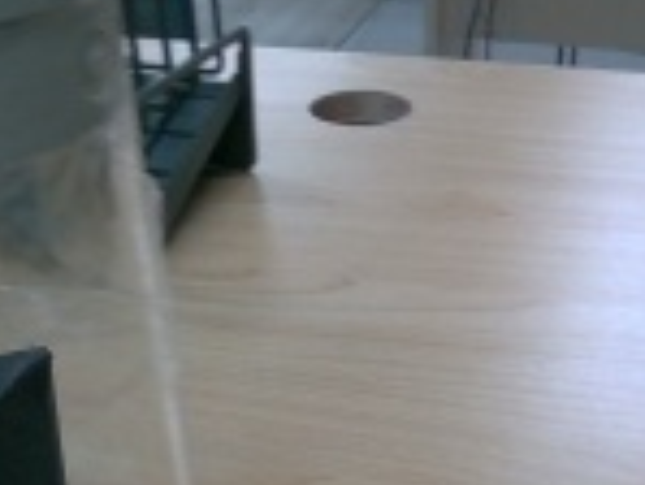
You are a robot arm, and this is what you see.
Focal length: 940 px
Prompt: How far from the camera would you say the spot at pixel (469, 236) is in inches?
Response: Approximately 13.6 inches

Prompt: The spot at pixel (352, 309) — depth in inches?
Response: Approximately 11.9 inches

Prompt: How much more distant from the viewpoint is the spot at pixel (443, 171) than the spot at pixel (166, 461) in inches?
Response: Approximately 8.6 inches

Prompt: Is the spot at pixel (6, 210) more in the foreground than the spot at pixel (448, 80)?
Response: Yes

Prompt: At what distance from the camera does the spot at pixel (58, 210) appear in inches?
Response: Approximately 5.3 inches

